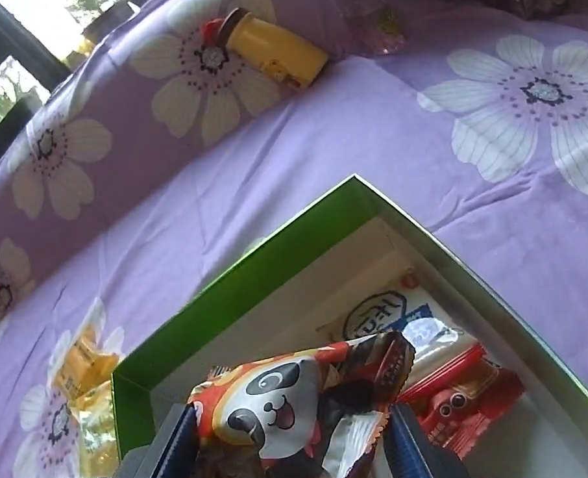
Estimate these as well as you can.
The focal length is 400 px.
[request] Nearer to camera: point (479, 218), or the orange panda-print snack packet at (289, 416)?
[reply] the orange panda-print snack packet at (289, 416)
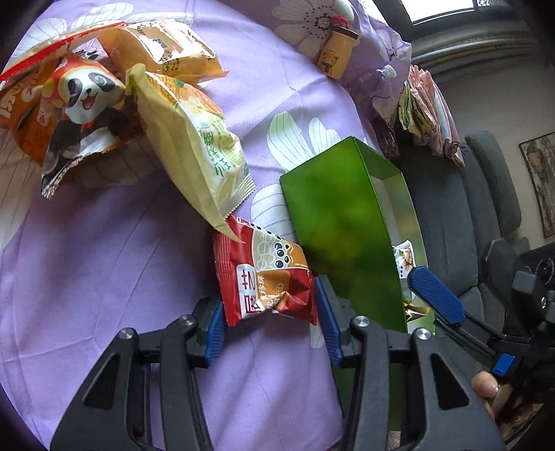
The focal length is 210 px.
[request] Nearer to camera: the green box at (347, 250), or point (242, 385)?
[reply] point (242, 385)
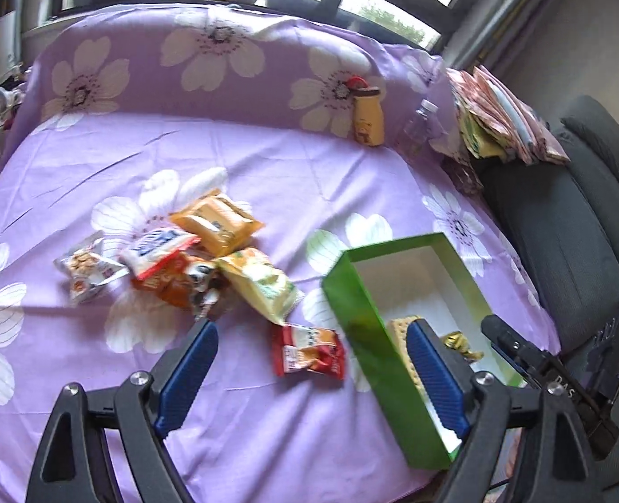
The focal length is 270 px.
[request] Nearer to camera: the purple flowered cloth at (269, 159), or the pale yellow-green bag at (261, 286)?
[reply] the pale yellow-green bag
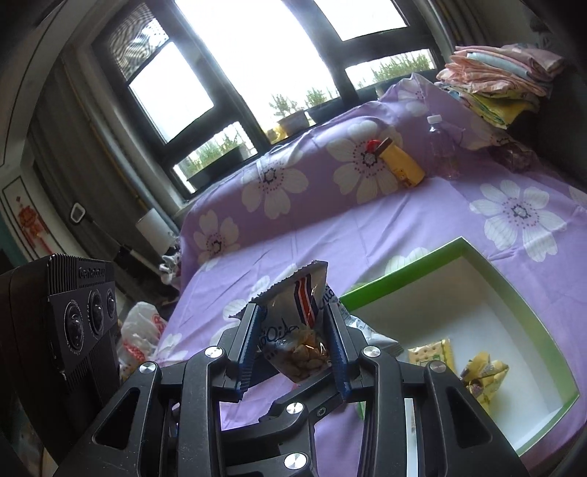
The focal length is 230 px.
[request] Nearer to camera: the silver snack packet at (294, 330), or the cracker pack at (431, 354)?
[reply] the silver snack packet
